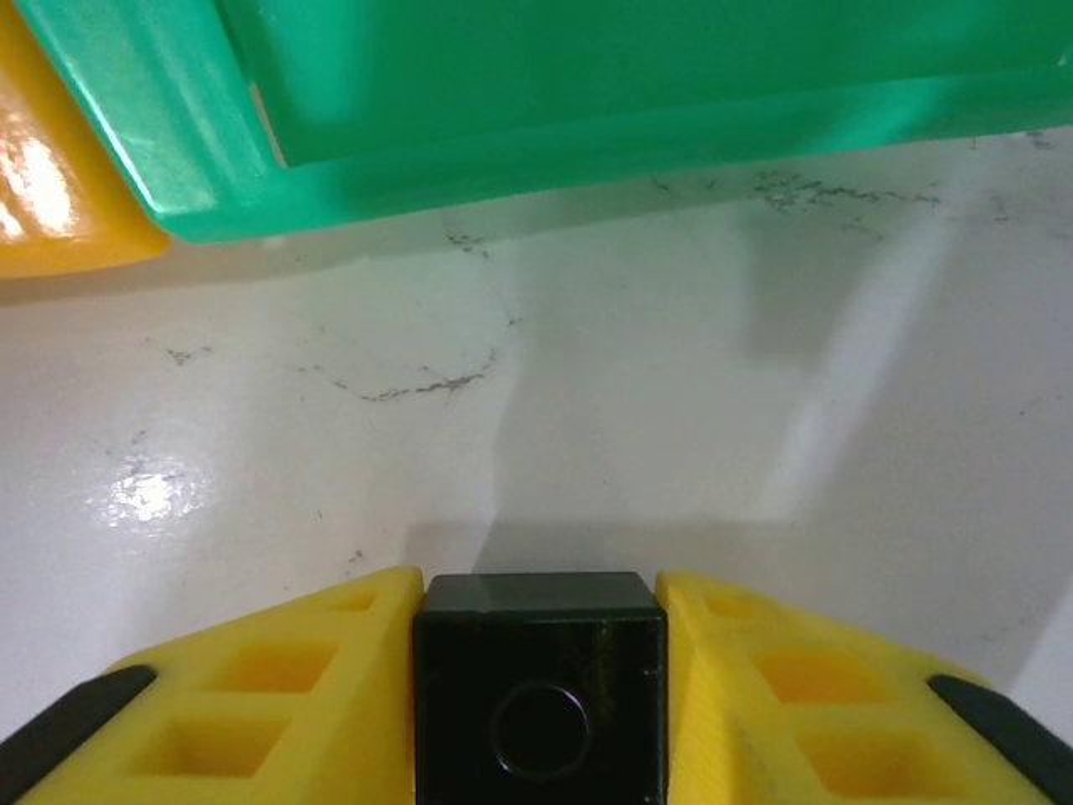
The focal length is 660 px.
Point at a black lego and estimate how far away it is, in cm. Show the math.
Position in the image: (540, 705)
Endpoints: (414, 689), (664, 689)
Apparent span = 664 - 414 = 250 px
True span: about 3.1 cm
Distance from the camera = focal length * true span / apparent span = 660 * 3.1 / 250 = 8.2 cm
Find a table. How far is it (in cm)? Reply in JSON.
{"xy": [671, 420], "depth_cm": 10.5}
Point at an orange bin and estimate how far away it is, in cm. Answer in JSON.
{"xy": [51, 185], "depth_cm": 6.4}
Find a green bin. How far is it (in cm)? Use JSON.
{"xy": [587, 101], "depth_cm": 6.8}
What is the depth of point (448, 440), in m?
0.104
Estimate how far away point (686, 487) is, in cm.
10.6
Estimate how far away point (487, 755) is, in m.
0.081
